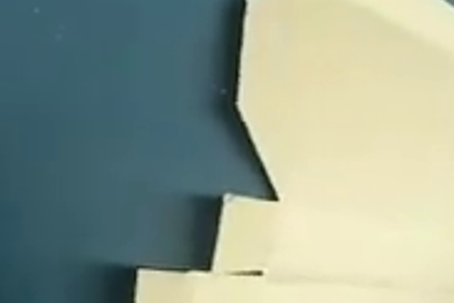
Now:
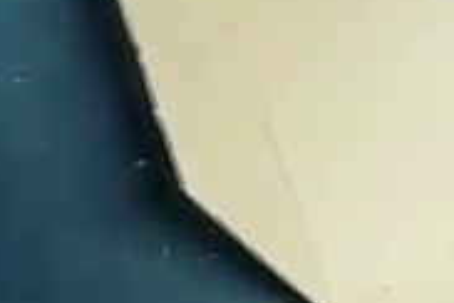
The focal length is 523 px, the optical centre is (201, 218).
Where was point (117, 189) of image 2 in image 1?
[214, 101]
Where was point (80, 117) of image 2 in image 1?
[211, 65]
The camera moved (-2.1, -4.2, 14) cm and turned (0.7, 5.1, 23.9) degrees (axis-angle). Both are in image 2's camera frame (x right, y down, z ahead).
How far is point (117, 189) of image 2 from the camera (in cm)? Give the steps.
Same point in image 1: (214, 101)
Lens distortion: small
Without the rotation = (214, 101) rotated by (-0.7, -5.1, -23.9) degrees = (121, 121)
Parallax in y = 121 - 189 = -68 px
Pixels from centre = 121 - 218 = -97 px
Depth = (focal length * move down - pixels from centre * move ahead) / parallax = (523 * (-4.2) - (-97) * 14) / (-68) = (-2196.6 - (-1358)) / (-68) = -838.6 / (-68) = 12.3 cm
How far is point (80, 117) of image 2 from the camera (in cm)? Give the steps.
Same point in image 1: (211, 65)
Lens distortion: too large to triangulate
Depth ~ 11.7 cm
